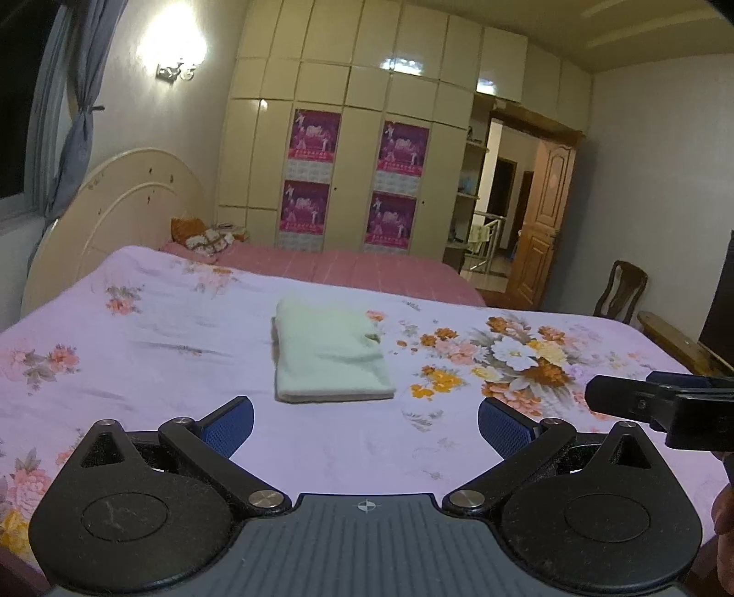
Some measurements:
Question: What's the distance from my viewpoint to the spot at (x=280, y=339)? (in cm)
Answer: 58.3 cm.

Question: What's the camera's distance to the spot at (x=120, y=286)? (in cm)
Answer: Looks like 64.0 cm.

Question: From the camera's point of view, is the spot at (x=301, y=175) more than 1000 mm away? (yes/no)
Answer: Yes.

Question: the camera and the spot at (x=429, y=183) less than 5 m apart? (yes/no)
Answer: Yes.

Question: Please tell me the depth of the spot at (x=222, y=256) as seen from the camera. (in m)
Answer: It's roughly 2.055 m from the lens.

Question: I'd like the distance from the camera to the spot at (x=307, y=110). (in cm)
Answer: About 239.7 cm.

